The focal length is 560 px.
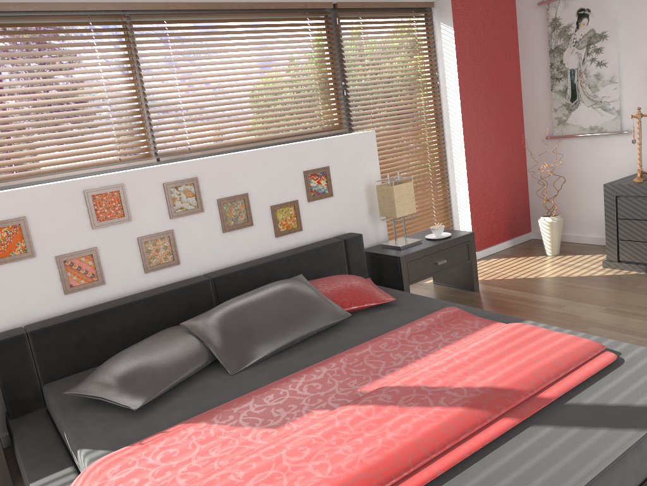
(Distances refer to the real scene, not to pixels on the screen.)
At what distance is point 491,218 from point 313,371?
3.07 meters

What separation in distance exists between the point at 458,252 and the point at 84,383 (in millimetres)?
2475

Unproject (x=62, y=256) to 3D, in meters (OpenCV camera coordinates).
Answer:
(-1.30, 0.07, 2.78)

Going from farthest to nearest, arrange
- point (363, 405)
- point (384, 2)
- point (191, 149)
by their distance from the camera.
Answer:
point (384, 2) > point (191, 149) > point (363, 405)

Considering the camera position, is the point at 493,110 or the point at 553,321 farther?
the point at 493,110

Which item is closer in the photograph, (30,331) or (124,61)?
(30,331)

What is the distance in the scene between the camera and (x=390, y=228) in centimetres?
440

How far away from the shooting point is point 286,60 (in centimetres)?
380

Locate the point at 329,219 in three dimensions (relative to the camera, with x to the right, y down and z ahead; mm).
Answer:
(40, -157, 3709)

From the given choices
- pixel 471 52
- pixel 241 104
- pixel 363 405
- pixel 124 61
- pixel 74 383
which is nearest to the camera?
pixel 363 405

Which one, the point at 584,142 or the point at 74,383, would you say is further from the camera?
the point at 584,142

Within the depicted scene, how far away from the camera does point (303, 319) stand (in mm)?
2659

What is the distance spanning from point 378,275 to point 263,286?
3.71 ft

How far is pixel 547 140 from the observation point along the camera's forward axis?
4810 millimetres

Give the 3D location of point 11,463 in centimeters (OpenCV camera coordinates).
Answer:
(-142, 100, 255)

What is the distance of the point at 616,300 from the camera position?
134 inches

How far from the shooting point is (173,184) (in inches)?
121

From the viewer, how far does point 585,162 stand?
4580mm

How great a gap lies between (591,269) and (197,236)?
2.80 m

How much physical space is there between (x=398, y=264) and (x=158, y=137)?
64.6 inches

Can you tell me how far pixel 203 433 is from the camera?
6.21 ft

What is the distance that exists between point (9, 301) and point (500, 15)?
4.17 m

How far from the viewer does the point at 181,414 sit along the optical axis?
212cm
